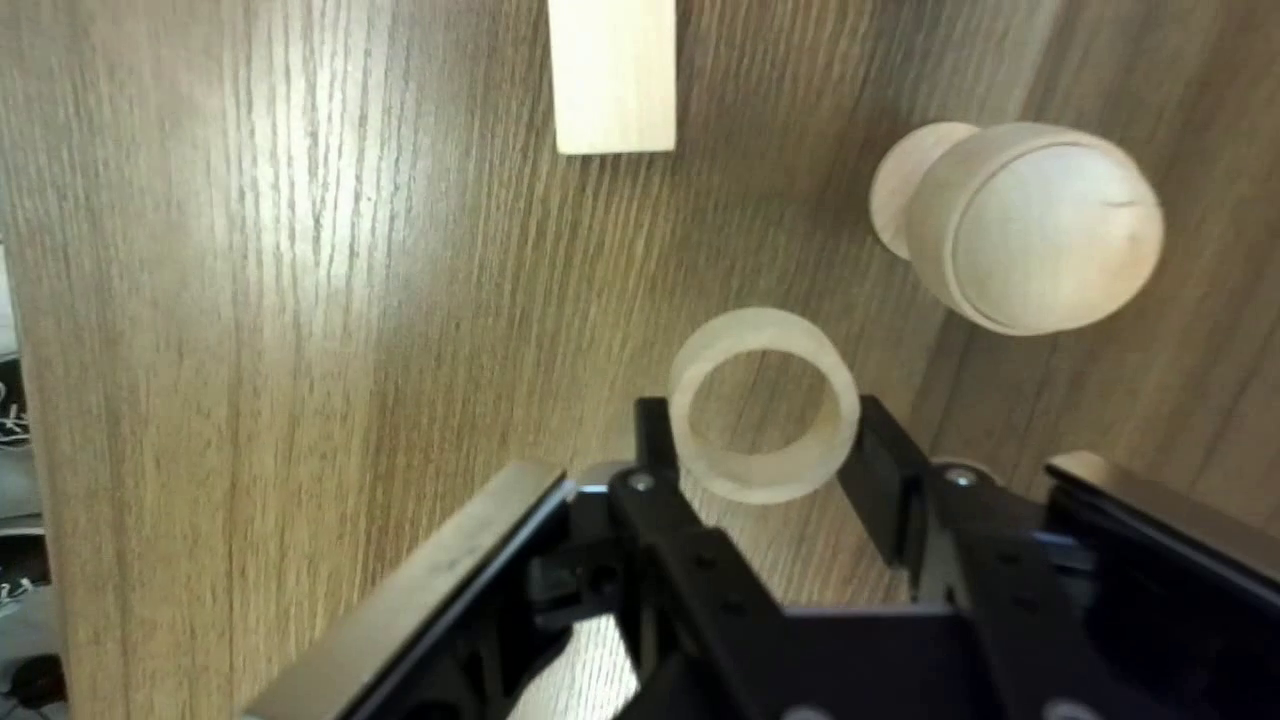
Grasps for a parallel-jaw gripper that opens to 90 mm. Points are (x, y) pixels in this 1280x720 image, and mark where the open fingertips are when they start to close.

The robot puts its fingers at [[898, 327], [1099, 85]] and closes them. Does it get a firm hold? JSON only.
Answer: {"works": true}

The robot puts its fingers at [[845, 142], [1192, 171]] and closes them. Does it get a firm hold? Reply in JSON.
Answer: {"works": true}

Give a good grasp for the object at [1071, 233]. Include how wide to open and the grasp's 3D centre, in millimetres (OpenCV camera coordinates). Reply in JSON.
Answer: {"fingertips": [[932, 346], [1088, 80]], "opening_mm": 67, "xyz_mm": [85, -33, 172]}

